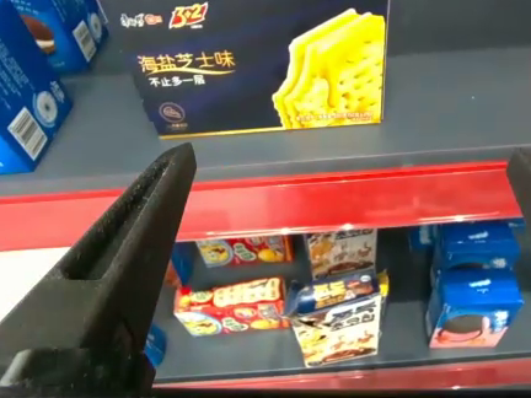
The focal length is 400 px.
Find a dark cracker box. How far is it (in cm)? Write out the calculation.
Pixel: (253, 47)
Endpoints: (123, 53), (386, 35)
Size in pixels = √((386 − 123)² + (53 − 35)²) = 264 px
Actual size ≈ 15.9 cm
Distance from the camera = focal length × actual size ÷ size in pixels = 400 × 15.9 ÷ 264 = 24.1 cm
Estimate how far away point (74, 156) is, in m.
0.282
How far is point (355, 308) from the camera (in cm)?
47.9
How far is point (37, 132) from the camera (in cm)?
28.0
